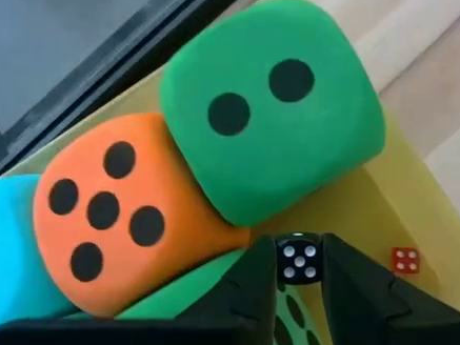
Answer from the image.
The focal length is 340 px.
(1) If you trim the photo inward from its left edge, which gets cut off first, the orange-red die at column 131, row 226 or the bright green die at column 273, row 110?
Solution: the orange-red die
(2) Suppose the bright green die at column 273, row 110 is dragged straight away from the orange-red die at column 131, row 226. Which way does it move in the camera's view, right or left?
Solution: right
